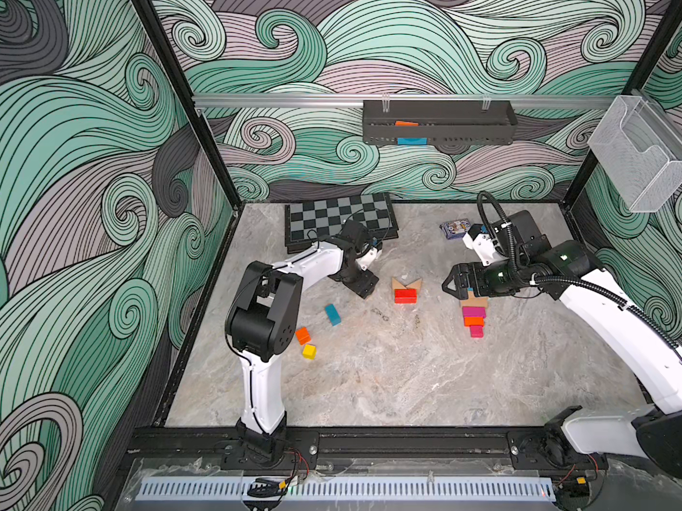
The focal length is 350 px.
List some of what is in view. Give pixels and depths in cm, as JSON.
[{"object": "magenta rectangular block", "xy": [472, 311], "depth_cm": 95.7}, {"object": "red rectangular block", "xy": [401, 296], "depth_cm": 98.3}, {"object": "teal small block", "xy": [334, 317], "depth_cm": 94.0}, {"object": "clear acrylic holder", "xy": [639, 153], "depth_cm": 79.5}]
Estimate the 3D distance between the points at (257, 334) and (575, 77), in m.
0.989
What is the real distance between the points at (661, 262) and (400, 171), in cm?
76.6
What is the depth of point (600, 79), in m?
0.945
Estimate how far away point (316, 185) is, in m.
1.231
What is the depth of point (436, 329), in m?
0.936
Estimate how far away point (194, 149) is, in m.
1.030
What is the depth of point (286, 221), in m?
1.131
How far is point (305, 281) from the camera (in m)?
0.595
